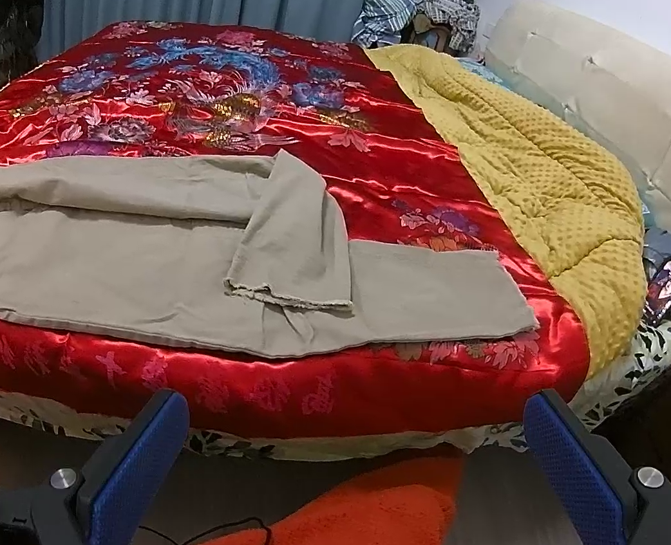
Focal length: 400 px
**the camera and the point at (479, 103) less than 3 metres apart?**
Yes.

**the camera and the point at (337, 385) less than 0.9 metres apart?**
Yes.

**the camera and the point at (625, 155) less than 0.4 metres apart?**
No.

**the camera and the point at (480, 300) less than 0.24 metres apart?**
No.

